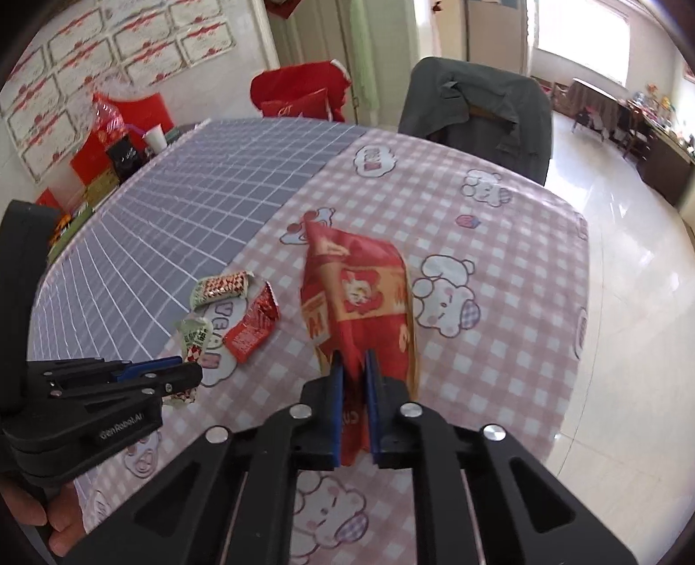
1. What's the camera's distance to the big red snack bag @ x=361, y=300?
around 12.7 centimetres
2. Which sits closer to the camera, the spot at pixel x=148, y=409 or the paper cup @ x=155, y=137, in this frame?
the spot at pixel x=148, y=409
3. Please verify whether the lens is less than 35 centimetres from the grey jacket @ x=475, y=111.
no
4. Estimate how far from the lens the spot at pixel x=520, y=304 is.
around 19.7 centimetres
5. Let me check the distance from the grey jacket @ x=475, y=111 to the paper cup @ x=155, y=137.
around 106.7 centimetres
